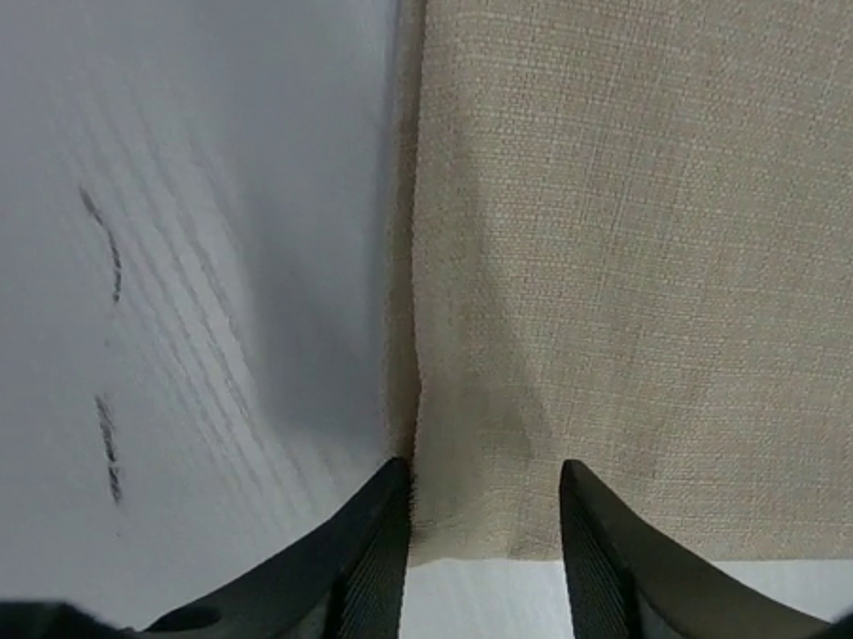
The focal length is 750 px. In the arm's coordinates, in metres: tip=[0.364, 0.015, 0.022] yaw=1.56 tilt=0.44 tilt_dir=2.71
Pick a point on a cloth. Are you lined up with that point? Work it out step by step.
Cloth: at (748, 214)
Where the gripper would land: (475, 457)
Offset right in the picture ≈ 0.056 m
Offset up in the picture ≈ 0.048 m
Picture right, in the arm's axes = (cos(yaw), sin(yaw)) = (cos(1.56), sin(1.56)) = (0.011, 1.000)
Picture up, in the arm's axes = (-sin(yaw), cos(yaw)) = (-1.000, 0.011)
Move = offset right × picture right + offset up × picture up = 0.056 × (0.011, 1.000) + 0.048 × (-1.000, 0.011) = (-0.047, 0.057) m
Target = tip + move = (0.364, 0.015) + (-0.047, 0.057) = (0.317, 0.072) m
Distance to move = √((-0.047)² + 0.057²) = 0.074 m
Lined up (within 0.02 m)? 0.074 ≥ 0.02, so no
